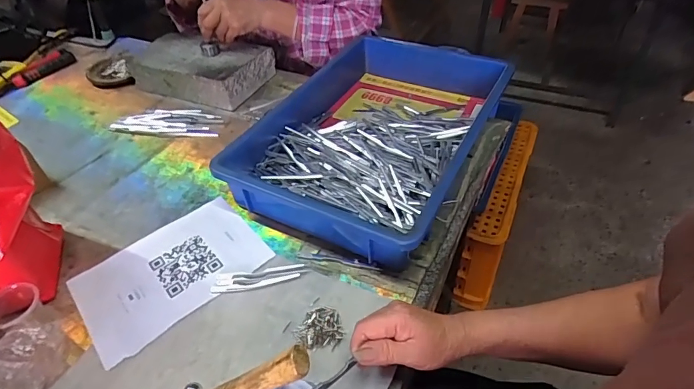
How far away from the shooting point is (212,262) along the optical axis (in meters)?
0.520

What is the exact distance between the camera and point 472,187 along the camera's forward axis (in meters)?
0.559

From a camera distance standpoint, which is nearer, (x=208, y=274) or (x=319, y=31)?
(x=208, y=274)

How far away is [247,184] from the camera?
0.513m

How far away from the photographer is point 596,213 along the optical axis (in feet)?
3.836

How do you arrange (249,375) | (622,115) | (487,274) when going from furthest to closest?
1. (622,115)
2. (487,274)
3. (249,375)

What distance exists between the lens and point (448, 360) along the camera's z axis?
386mm

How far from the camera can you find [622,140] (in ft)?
4.349

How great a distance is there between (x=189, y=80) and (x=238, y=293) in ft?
1.423

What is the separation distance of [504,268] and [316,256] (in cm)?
72.7

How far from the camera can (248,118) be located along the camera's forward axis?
734 millimetres

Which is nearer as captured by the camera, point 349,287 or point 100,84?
point 349,287

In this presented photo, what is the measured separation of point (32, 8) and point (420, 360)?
1.954 metres

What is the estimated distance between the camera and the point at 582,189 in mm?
1225

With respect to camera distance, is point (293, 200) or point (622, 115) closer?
point (293, 200)

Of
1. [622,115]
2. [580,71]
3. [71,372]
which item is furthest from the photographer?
[580,71]

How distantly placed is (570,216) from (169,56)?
1075 millimetres

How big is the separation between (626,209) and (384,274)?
0.971 metres

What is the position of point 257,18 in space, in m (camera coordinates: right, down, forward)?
(-0.159, -0.311, 0.751)

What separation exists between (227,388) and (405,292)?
0.213 m

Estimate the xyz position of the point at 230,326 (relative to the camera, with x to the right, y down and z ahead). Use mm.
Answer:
(-125, 141, 455)

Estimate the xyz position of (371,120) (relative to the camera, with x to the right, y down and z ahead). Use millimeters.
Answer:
(39, -117, 676)

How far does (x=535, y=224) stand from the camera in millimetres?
1176
